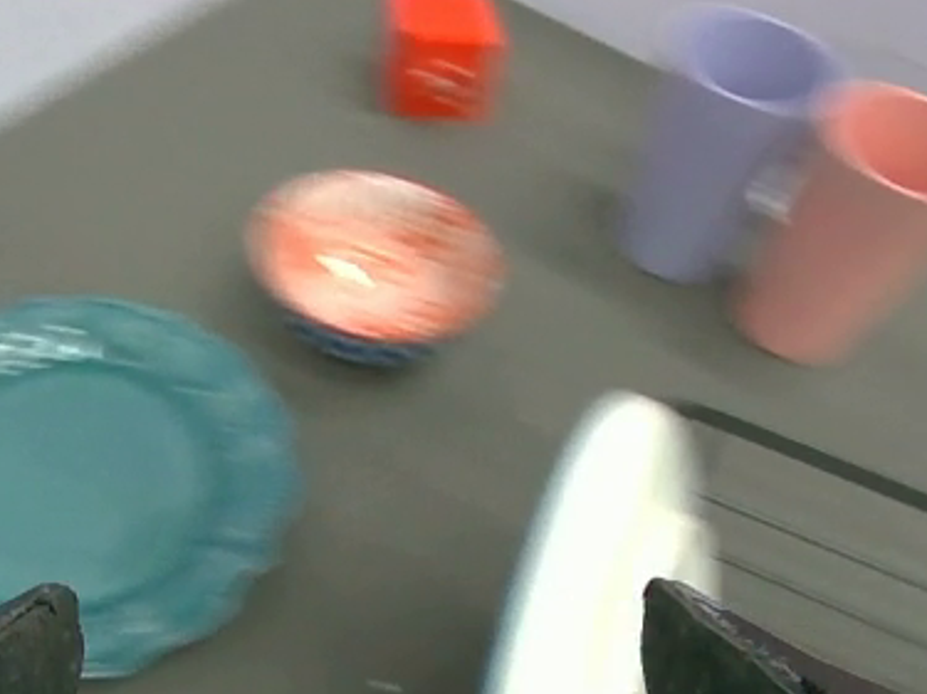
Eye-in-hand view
<question>Operator check: the teal plate seen at (85, 443) left or right of TCP? Reply in plain English.</question>
<answer>The answer is left.</answer>
<question>From the tips of the fingers, how far forward along the approach axis is the salmon-pink cup seen at (876, 221)? Roughly is fine. Reply in plain English.</question>
<answer>Still 12 inches.</answer>
<question>If we only count the gripper's forward direction, how far is the teal plate seen at (85, 443) from the fingertips? Roughly is fine. Reply in plain English.</question>
<answer>It's 9 inches.</answer>
<question>remaining fingertip advance to the small red-patterned bowl seen at (376, 265)? Roughly is fine. Reply in plain English.</question>
<answer>14 inches forward.</answer>
<question>Relative to the TCP, is the salmon-pink cup seen at (876, 221) off to the right? True or false?</question>
<answer>true</answer>
